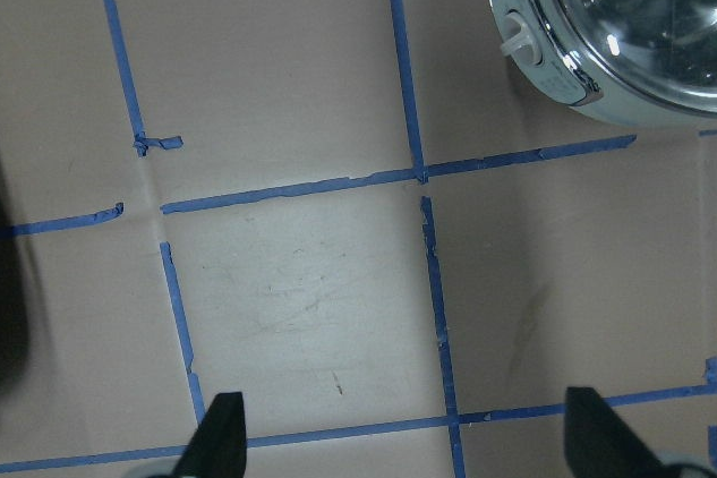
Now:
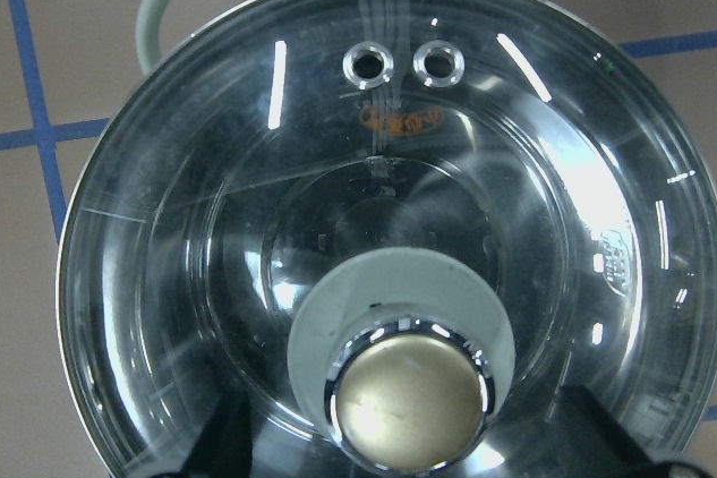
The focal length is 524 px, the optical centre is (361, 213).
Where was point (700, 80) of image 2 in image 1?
out of view
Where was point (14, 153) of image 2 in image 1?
out of view
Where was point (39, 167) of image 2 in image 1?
out of view
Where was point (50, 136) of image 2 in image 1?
out of view
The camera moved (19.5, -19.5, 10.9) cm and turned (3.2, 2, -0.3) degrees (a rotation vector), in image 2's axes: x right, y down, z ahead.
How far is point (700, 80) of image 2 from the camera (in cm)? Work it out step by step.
Same point in image 1: out of view, so can't triangulate
Depth ≈ 31.2 cm
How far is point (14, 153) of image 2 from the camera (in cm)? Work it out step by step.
Same point in image 1: out of view, so can't triangulate
Depth ≈ 32.0 cm
